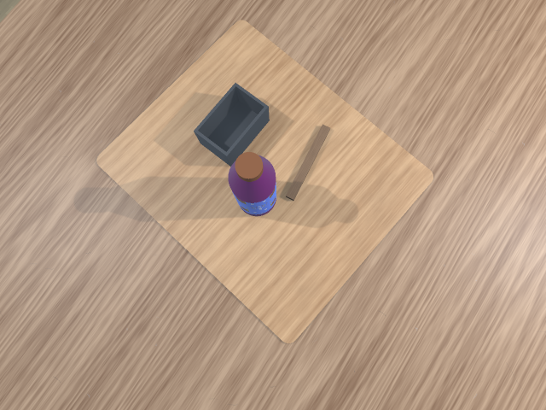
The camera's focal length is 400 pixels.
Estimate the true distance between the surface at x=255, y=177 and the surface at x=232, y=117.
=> 20.7 centimeters
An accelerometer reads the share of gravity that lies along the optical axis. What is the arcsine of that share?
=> 78°
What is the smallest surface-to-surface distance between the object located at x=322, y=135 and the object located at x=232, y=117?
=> 7.5 centimeters
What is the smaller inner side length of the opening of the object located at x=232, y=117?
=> 5.1 centimeters
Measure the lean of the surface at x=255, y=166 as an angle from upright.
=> 90°
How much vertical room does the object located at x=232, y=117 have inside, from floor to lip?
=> 4.5 centimeters
